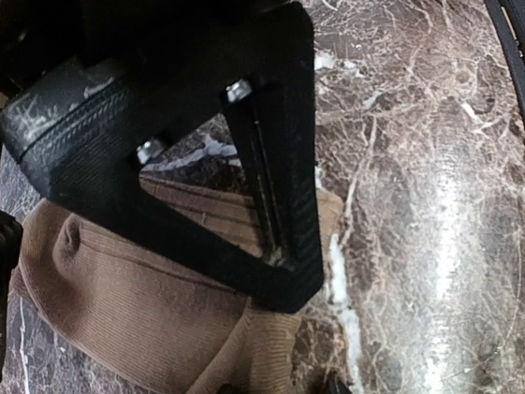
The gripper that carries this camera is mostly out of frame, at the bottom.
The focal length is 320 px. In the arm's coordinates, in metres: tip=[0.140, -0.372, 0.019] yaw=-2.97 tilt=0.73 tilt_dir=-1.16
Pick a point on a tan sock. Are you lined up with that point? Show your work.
Tan sock: pixel (174, 331)
Going straight down, the gripper lands at: (283, 392)
Error right in the image: about -0.040 m
Error up in the image: about 0.018 m
Image right, in the arm's axes = (cos(yaw), sin(yaw)) = (cos(-2.97), sin(-2.97)) = (-0.985, -0.171)
Image up, in the arm's axes = (-sin(yaw), cos(yaw)) = (0.171, -0.985)
Move = error right * image right + error up * image up = -0.040 * (-0.985, -0.171) + 0.018 * (0.171, -0.985) = (0.042, -0.011) m
Target = tip + move = (0.140, -0.372) + (0.042, -0.011) = (0.182, -0.383) m
Length of the move = sqrt(0.042^2 + (-0.011)^2) = 0.043 m
Lined up (within 0.02 m)? 0.043 >= 0.02, so no
